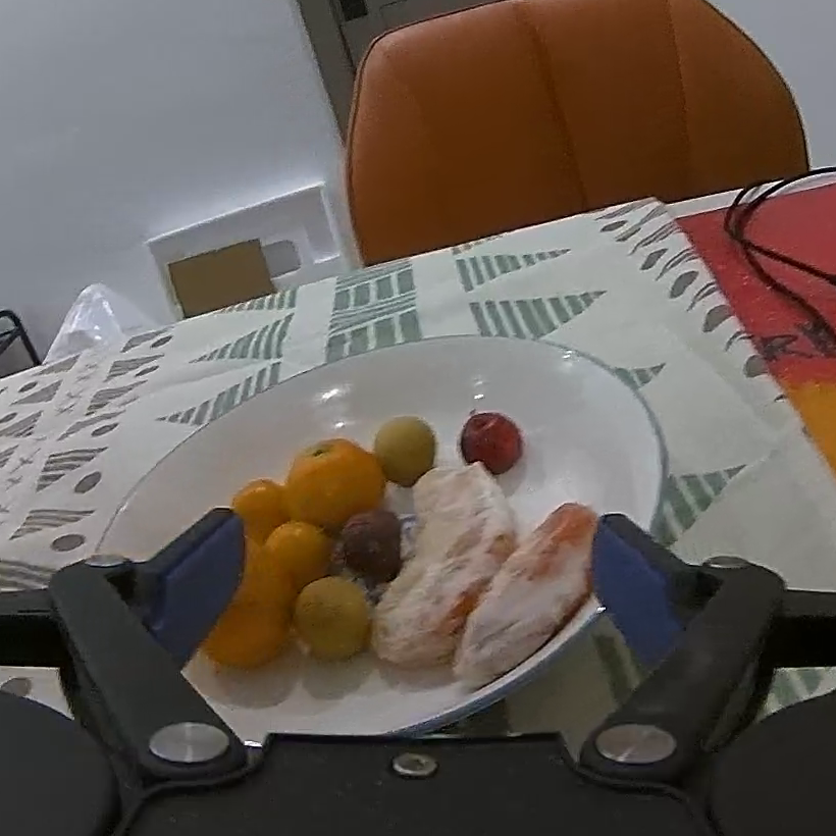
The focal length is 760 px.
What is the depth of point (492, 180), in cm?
75.6
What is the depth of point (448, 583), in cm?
22.4
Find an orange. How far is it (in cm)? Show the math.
Location: (332, 480)
Edges: (289, 509), (374, 457)
Size in the image = sqrt((374 - 289)^2 + (509 - 457)^2) = 100 px
Physical size: about 3.8 cm
Depth = focal length * physical size / size in the image = 760 * 3.8 / 100 = 28.9 cm
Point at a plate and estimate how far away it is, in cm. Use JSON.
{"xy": [593, 443], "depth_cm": 26.2}
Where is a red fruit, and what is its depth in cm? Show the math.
Location: (491, 443)
Edges: (463, 428), (521, 455)
Size in the image = sqrt((521 - 463)^2 + (455 - 428)^2) = 64 px
Physical size: about 2.5 cm
Depth = focal length * physical size / size in the image = 760 * 2.5 / 64 = 29.7 cm
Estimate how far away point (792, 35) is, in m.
1.180
